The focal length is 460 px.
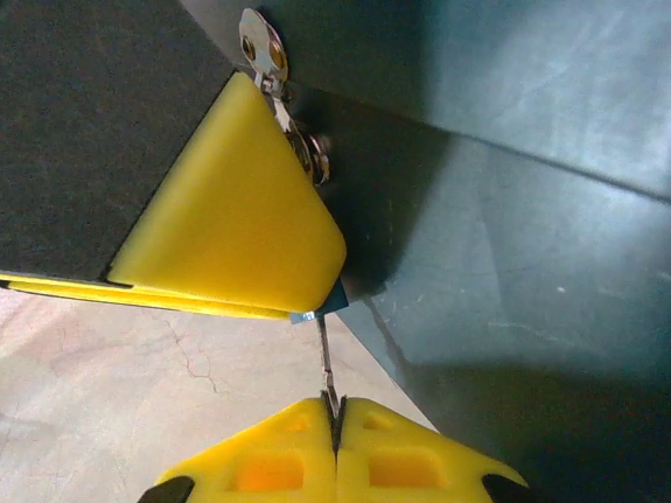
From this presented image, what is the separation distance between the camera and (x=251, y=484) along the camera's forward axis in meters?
0.073

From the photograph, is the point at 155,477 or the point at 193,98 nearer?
the point at 193,98

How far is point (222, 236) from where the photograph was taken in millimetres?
68

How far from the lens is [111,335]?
11.13 inches

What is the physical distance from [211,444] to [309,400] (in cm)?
11.8

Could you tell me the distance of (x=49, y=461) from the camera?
0.769 feet

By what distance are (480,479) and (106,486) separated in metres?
0.197

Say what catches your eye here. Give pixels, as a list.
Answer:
- metal hasp (266, 48)
- padlock (307, 318)
- key (327, 363)

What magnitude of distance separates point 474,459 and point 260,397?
133mm

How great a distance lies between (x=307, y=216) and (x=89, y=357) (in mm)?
259

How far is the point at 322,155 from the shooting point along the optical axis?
9.4 centimetres

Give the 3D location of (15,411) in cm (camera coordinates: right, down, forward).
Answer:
(-20.5, 10.2, 28.7)

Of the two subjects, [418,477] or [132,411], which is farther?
[132,411]

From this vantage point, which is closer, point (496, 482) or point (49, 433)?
point (496, 482)

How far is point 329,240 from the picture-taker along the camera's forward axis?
0.087 meters

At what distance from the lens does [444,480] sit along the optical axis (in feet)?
0.210

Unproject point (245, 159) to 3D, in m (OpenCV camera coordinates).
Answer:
(-0.013, -0.014, 0.068)

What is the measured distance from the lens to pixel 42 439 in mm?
250
